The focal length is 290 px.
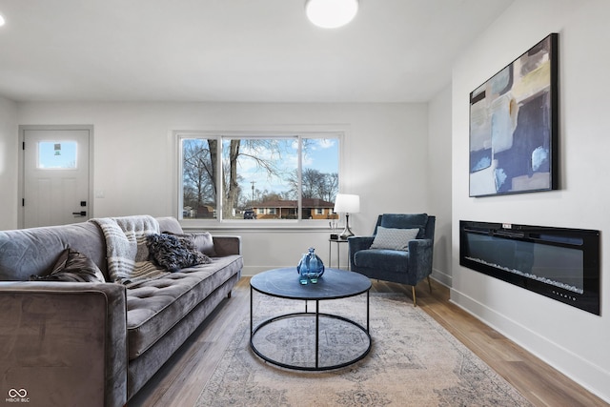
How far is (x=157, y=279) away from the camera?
6.85ft

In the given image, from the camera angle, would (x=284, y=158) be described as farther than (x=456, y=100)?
Yes

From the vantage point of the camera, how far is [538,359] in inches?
69.9

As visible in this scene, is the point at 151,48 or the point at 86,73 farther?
the point at 86,73

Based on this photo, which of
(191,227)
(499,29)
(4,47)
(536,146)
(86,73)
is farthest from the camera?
(191,227)

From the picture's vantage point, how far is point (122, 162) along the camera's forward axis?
399 centimetres

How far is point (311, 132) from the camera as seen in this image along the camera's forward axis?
4.08m

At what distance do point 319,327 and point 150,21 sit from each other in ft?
9.01

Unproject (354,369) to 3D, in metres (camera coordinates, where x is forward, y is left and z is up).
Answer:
(1.66, -0.28, -0.96)

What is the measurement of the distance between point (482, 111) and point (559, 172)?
881mm

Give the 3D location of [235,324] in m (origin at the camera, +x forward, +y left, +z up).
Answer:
(2.30, 0.55, -0.97)

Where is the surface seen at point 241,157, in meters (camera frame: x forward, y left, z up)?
(4.16, 0.91, 0.66)

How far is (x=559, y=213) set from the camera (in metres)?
1.68

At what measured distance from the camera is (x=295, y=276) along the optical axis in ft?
6.78

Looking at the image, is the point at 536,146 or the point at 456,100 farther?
the point at 456,100

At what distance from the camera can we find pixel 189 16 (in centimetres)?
222

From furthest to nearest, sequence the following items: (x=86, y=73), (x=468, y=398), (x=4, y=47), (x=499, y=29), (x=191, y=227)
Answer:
(x=191, y=227) → (x=86, y=73) → (x=4, y=47) → (x=499, y=29) → (x=468, y=398)

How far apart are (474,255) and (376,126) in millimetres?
2228

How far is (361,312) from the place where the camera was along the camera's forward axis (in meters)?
2.56

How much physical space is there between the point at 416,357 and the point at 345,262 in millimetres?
2230

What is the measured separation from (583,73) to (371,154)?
2.56 m

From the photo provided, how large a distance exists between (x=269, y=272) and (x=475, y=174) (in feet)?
6.23

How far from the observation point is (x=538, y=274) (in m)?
1.83
